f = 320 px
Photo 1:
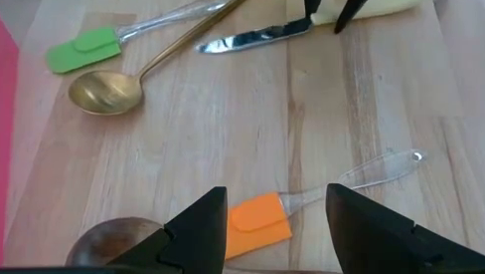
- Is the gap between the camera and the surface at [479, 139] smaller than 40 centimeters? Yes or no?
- Yes
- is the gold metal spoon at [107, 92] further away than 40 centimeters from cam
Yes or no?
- No
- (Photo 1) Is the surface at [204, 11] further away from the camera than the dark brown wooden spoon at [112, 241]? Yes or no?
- Yes
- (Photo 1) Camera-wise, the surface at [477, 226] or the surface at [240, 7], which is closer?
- That's the surface at [477, 226].
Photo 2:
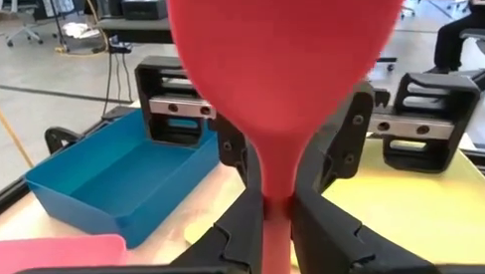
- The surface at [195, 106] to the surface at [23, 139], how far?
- Close to 277.0 centimeters.
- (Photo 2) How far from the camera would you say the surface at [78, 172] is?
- Close to 50.6 centimeters.
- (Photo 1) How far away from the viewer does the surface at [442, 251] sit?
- 6.1 centimeters, roughly.
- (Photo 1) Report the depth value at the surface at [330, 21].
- Its depth is about 29.8 centimeters.
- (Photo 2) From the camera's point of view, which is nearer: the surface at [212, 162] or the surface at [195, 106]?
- The surface at [195, 106], I think.
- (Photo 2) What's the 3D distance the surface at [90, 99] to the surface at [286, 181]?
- It's about 332.4 centimeters.
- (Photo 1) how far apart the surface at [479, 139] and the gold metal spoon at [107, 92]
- It comes to 28.7 centimeters.
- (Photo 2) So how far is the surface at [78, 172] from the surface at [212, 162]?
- Close to 21.1 centimeters.
